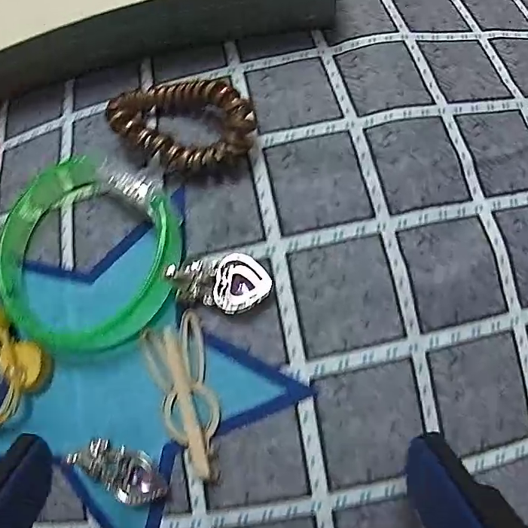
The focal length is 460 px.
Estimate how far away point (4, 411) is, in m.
0.153
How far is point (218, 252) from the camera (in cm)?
16.0
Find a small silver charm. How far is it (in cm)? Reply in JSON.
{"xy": [120, 473], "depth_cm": 14.5}
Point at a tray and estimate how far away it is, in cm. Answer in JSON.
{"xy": [105, 40], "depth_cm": 17.3}
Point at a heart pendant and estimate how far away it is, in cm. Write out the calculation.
Position in the image: (240, 285)
Edges: (178, 294), (270, 277)
Size in the image = √((270 - 178)² + (294 - 277)²) = 94 px
True size ≈ 3.2 cm
Distance = focal length × true size / size in the image = 460 × 3.2 / 94 = 15.7 cm
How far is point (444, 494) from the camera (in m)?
0.087
